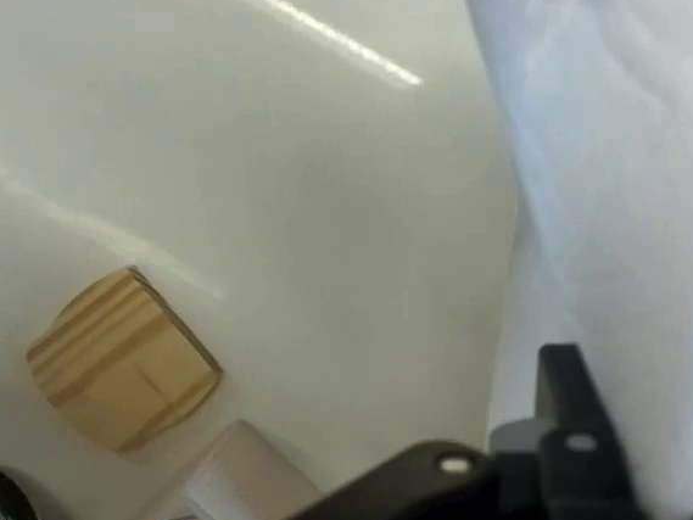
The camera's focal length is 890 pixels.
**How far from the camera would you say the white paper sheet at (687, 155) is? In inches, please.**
Around 5.7in

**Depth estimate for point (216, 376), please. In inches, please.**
Around 14.3in

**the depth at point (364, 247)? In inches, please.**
Around 13.5in

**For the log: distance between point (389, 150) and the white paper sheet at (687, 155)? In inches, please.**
Around 7.5in

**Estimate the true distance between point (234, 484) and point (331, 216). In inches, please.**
Around 4.2in

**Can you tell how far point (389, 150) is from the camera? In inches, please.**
Around 13.1in

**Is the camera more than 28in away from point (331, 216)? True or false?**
False

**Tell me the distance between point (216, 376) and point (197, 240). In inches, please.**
Around 2.2in

